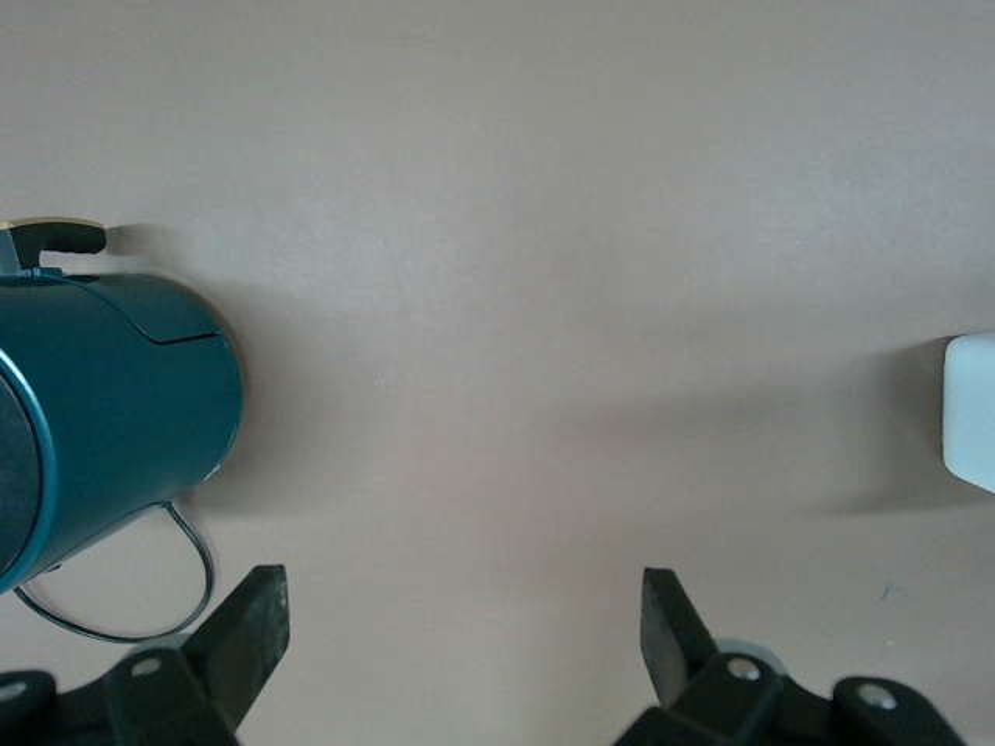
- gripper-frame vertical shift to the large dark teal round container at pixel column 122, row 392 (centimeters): up by 3.0
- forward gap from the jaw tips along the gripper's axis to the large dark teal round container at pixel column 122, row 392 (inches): 10.5
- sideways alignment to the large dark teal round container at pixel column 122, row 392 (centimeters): left by 26.3
